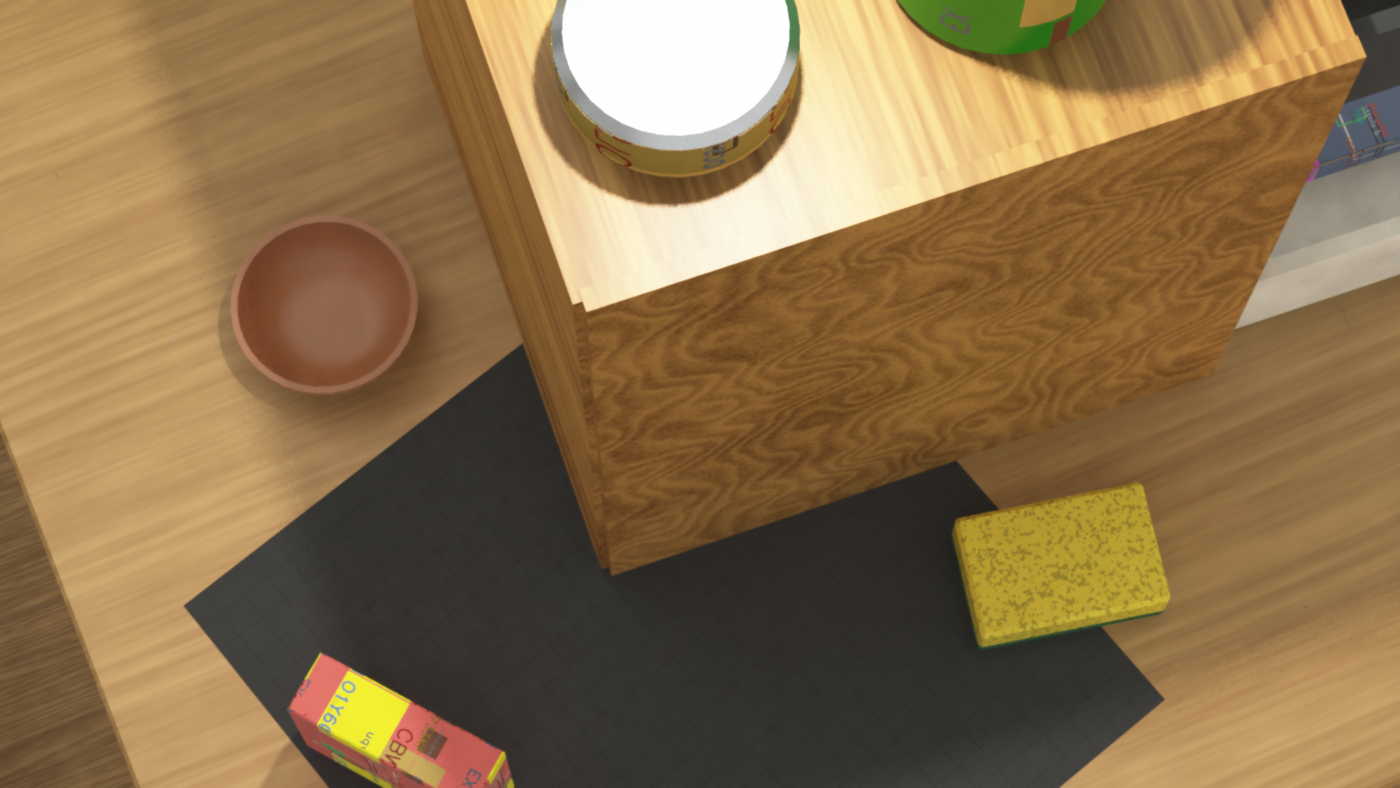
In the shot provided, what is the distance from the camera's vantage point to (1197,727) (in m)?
1.556

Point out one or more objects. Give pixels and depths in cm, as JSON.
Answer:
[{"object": "sponge", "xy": [1060, 566], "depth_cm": 154.9}]

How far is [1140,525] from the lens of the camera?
1.554m

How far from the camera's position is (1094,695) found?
1.560m

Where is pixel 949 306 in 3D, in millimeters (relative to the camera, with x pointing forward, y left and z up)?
(1353, -96, 34)

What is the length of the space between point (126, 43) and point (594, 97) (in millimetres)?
514

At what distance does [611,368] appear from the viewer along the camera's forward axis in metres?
1.279

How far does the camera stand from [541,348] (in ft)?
4.842

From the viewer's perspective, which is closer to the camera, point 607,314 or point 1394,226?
point 607,314

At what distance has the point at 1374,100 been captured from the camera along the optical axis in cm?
160.7

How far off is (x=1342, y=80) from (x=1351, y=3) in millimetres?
97

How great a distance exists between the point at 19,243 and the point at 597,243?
49.0 cm

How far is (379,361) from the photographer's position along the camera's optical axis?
1.591 metres

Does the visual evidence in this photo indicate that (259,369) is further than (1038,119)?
Yes

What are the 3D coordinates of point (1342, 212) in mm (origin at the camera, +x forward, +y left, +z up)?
(1612, -293, 83)

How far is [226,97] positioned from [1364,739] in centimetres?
59.5

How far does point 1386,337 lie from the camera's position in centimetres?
160.7

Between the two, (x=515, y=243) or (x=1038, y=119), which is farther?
(x=515, y=243)
